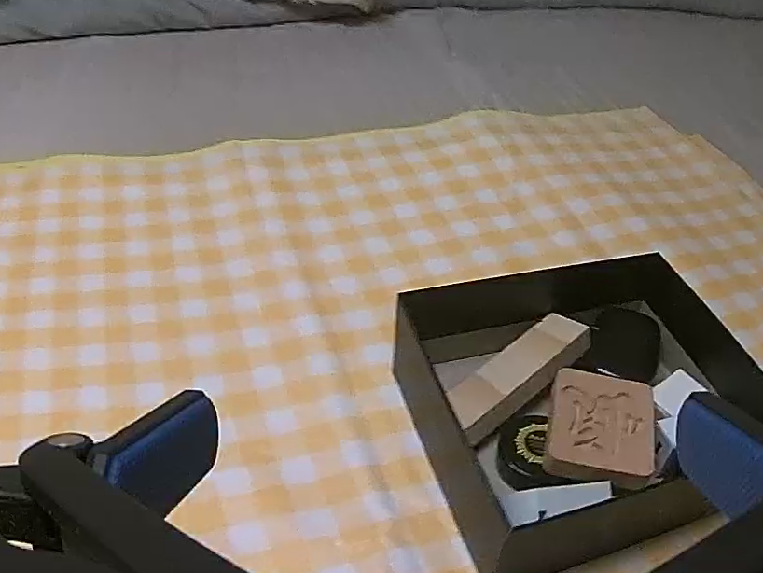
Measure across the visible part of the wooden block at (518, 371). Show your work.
Physical span ≈ 3.7 cm
Edges: (501, 350), (536, 394)
Span in pixels = √((536 − 501)² + (394 − 350)²) = 56 px
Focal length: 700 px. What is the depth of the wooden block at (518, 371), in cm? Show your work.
Distance = focal length × physical span / span in pixels = 700 × 3.7 / 56 = 46.2 cm
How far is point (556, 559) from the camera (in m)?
0.331
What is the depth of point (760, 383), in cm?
39.2
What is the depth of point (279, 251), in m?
0.549
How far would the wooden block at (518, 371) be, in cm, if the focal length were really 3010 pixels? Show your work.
Distance = focal length × physical span / span in pixels = 3010 × 3.7 / 56 = 198.9 cm
